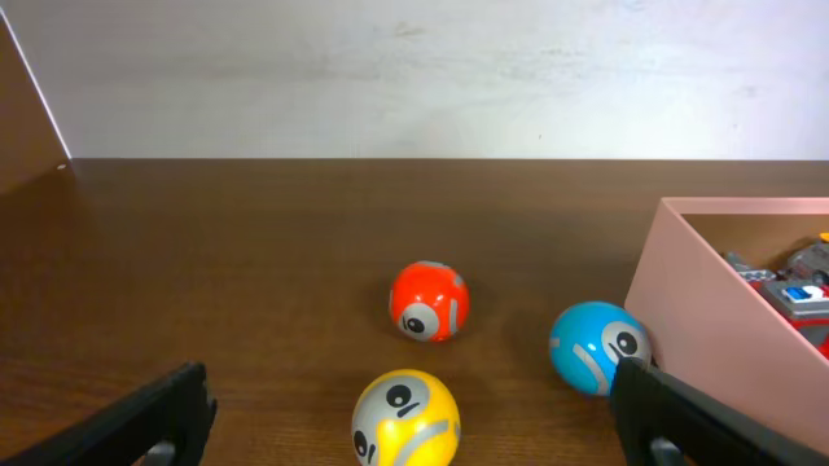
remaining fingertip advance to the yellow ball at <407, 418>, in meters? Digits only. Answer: 0.072
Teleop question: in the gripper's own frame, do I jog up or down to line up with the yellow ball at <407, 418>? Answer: down
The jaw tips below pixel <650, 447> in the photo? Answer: no
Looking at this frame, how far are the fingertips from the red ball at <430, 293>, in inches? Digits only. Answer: 7.7
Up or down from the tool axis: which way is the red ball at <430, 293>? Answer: down
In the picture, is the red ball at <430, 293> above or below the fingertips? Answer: above
